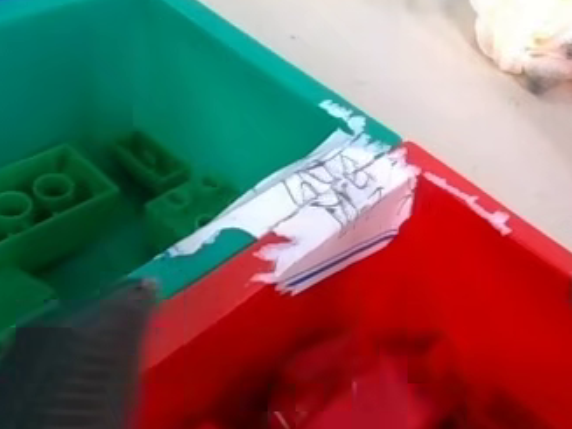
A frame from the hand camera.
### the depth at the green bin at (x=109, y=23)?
0.239 m

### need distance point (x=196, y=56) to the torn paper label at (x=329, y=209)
0.089 m

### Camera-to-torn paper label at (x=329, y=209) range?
0.180 m

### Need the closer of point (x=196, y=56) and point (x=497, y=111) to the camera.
point (x=196, y=56)

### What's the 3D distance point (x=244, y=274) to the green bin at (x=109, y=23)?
0.120 m

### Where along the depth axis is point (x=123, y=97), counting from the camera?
0.258 m

